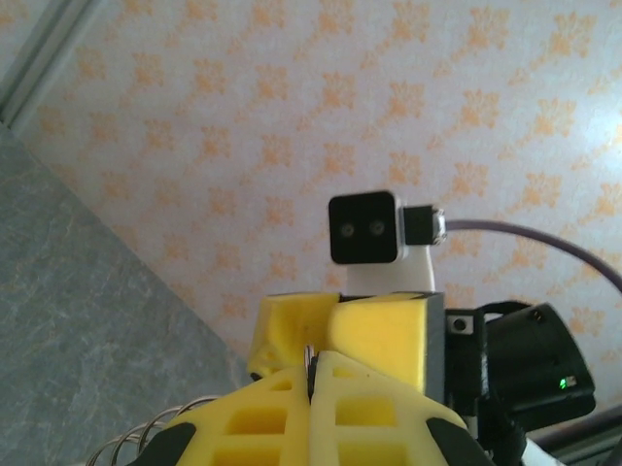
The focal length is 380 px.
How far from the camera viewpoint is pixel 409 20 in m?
0.479

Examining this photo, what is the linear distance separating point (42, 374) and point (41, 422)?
0.167 feet

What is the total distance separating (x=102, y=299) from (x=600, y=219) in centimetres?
69.0

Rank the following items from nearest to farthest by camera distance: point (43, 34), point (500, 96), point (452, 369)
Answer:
point (452, 369)
point (500, 96)
point (43, 34)

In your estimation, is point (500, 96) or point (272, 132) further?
point (272, 132)

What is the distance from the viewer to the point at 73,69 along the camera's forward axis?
580mm

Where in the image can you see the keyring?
[186, 406]

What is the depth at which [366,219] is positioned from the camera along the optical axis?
0.217 metres

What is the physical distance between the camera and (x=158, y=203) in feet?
2.081

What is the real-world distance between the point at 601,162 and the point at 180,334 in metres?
0.636

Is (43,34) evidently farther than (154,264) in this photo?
No

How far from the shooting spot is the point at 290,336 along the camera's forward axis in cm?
14.5

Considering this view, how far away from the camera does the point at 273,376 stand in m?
0.081

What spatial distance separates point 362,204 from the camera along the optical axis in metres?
0.218

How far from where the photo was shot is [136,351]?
51.2cm

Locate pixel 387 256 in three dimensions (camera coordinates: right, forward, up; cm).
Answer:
(4.4, 21.0, -1.3)

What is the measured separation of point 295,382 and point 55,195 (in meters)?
0.625

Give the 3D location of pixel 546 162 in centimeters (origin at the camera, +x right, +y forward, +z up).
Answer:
(32.0, 50.5, 9.5)
